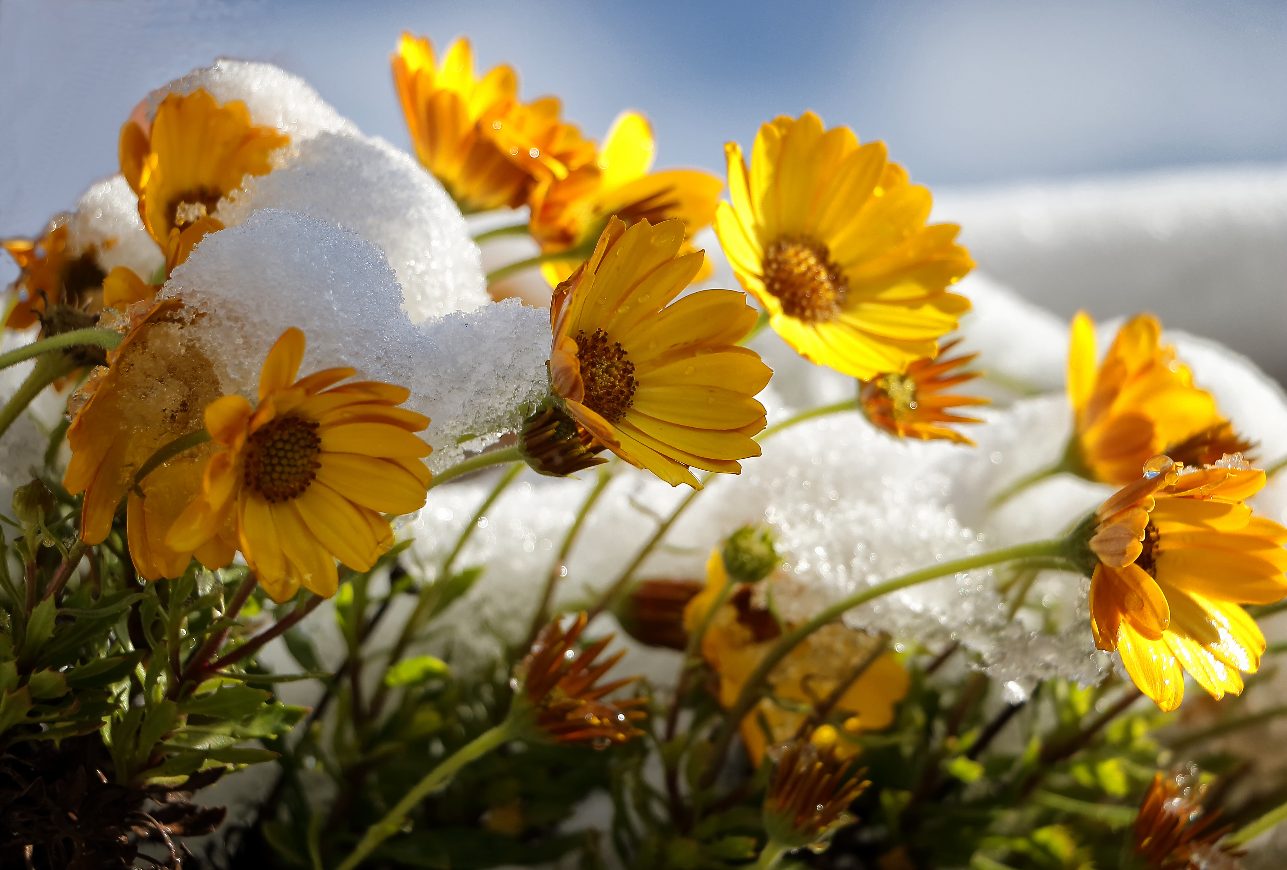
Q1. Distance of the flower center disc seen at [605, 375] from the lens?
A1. 21.1 cm.

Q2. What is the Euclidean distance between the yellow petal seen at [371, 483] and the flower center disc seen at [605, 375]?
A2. They're about 3.9 cm apart.

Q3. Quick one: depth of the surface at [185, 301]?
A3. Approximately 20.3 cm.

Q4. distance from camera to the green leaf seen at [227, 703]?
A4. Approximately 22.5 cm.

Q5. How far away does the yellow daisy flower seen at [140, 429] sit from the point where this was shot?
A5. That's 20.4 cm.

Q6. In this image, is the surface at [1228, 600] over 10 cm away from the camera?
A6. yes

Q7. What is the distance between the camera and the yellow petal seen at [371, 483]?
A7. 19.9 cm.

